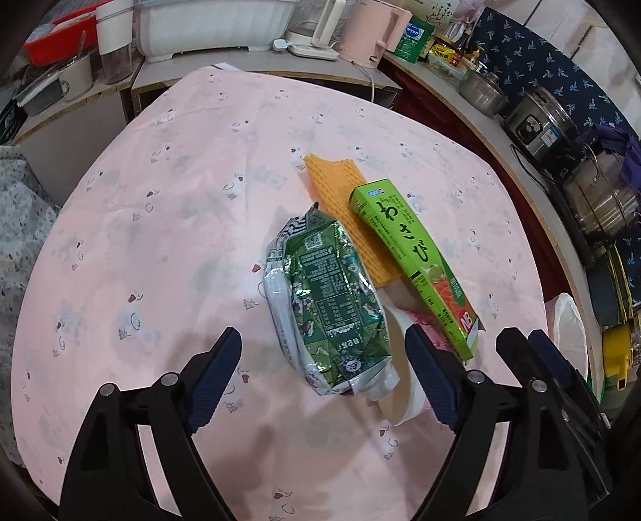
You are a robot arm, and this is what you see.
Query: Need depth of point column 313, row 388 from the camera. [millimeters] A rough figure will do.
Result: 156 millimeters
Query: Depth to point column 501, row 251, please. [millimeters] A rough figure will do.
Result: 296 millimeters
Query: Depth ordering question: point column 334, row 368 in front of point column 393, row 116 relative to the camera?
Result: yes
